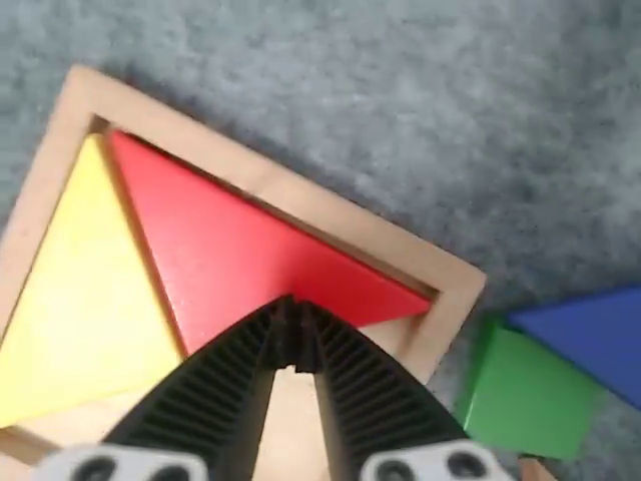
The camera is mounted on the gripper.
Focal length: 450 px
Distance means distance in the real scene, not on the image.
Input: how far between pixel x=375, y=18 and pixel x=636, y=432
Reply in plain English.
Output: I get 5.7 in.
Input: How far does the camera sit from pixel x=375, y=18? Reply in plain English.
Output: It's about 4.8 in away.
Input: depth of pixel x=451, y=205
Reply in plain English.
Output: Roughly 5.0 in.
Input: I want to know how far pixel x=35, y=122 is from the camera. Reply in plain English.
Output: Pixel x=35, y=122 sits about 5.1 in away.
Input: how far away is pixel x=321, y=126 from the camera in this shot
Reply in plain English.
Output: Roughly 5.0 in.
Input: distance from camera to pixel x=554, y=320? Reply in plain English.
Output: Depth: 4.7 in.
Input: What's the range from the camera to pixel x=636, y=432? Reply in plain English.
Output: 5.4 in or so.
